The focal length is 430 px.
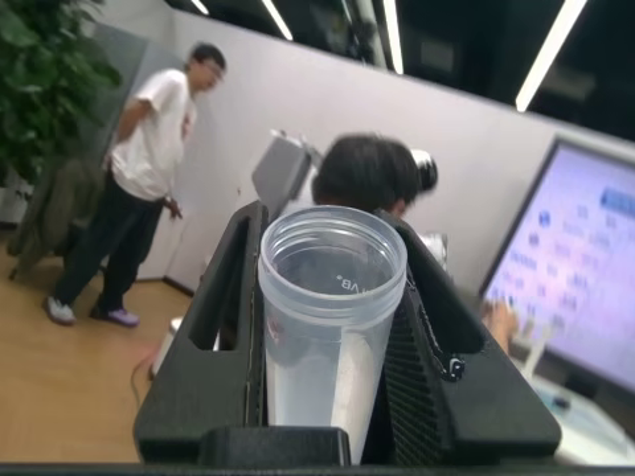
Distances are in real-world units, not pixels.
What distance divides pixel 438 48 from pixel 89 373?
15.057ft

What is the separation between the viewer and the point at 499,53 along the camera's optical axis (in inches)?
171.04

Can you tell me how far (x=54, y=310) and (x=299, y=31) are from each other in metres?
4.189

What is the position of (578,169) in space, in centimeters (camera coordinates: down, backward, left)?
(-36.8, -242.2, -140.8)

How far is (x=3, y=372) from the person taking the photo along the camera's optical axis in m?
1.528

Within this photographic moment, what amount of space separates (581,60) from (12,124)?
13.946 feet

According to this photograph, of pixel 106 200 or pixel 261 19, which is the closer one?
pixel 106 200

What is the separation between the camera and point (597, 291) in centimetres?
238.4

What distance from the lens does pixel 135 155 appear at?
2.091m

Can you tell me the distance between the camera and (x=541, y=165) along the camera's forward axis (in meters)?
2.515

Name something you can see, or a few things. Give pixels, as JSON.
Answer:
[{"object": "clear tube", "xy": [331, 329]}]

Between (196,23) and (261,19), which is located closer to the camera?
(196,23)

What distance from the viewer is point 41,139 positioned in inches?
97.92

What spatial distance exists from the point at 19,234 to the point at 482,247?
9.101ft

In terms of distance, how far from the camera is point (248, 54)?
3.414m

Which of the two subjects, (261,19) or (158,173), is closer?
(158,173)

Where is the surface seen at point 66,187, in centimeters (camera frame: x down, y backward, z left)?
(-28.6, -230.0, 140.5)

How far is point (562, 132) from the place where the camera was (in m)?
2.619
